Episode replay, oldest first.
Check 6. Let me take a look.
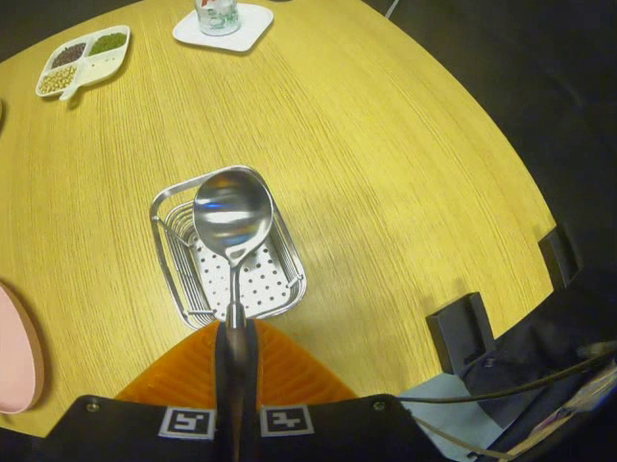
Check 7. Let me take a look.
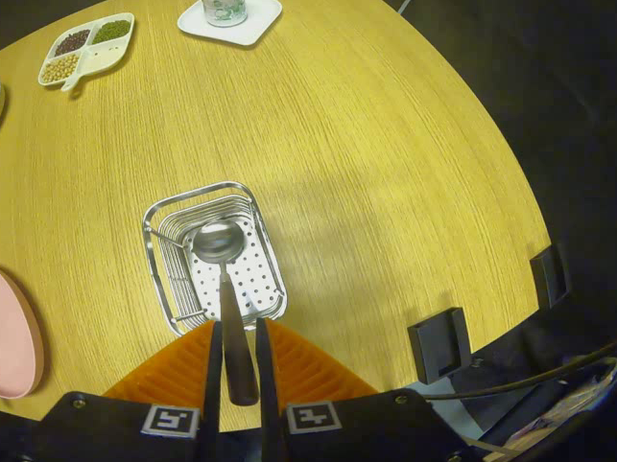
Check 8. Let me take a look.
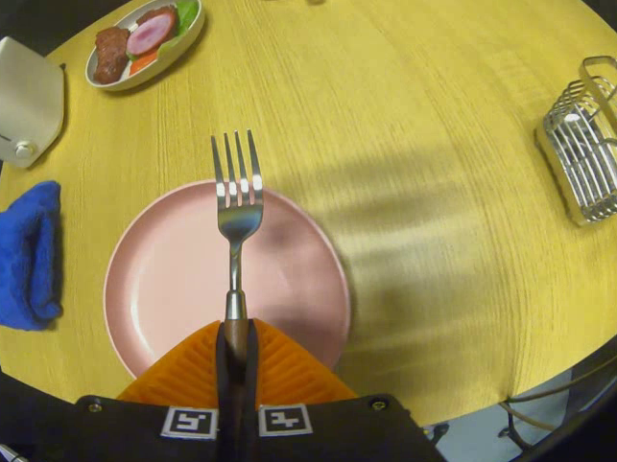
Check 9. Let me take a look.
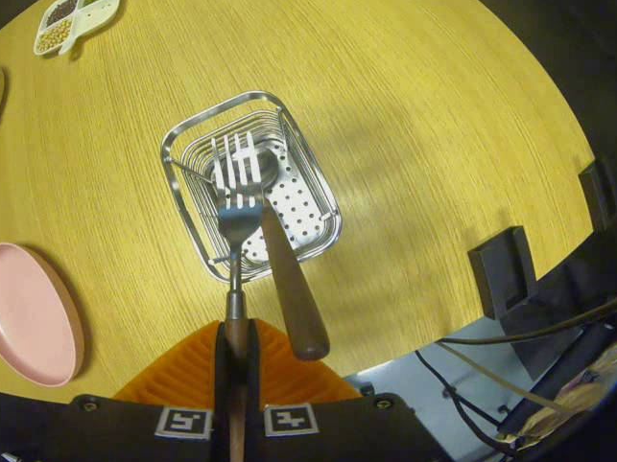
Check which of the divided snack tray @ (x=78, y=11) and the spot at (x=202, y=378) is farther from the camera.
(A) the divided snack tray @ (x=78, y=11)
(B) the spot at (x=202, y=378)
A
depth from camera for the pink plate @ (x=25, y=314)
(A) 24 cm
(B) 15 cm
A
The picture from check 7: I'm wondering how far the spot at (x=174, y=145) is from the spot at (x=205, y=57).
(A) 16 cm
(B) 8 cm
A
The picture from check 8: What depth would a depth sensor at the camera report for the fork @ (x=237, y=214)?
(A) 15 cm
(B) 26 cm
A
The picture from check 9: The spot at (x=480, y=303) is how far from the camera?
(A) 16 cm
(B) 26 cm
B
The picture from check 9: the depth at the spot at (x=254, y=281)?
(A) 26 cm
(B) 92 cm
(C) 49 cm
A
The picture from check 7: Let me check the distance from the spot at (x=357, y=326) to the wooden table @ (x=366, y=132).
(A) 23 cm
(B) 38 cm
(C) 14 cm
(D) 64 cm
A
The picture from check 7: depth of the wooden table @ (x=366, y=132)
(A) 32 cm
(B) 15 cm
A
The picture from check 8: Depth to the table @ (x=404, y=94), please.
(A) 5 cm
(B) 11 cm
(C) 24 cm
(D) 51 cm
C
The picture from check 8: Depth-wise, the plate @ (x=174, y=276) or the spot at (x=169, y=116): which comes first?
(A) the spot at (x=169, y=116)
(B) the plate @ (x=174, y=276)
B
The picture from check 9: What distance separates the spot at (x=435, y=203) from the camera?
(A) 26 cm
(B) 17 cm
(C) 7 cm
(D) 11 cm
A
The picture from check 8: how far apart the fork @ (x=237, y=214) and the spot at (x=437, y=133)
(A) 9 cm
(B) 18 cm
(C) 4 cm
B
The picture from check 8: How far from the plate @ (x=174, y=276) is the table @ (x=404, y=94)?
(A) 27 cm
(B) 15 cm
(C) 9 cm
A
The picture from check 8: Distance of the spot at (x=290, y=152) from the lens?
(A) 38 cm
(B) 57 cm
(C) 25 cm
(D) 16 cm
C
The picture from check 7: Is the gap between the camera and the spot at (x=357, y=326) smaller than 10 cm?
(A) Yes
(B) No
B
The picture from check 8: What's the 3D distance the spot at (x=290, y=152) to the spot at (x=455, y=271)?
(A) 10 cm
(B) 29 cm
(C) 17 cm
C
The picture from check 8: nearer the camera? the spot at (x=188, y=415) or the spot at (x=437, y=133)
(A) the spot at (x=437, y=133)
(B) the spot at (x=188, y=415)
B
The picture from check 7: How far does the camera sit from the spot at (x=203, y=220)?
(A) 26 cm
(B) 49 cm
A
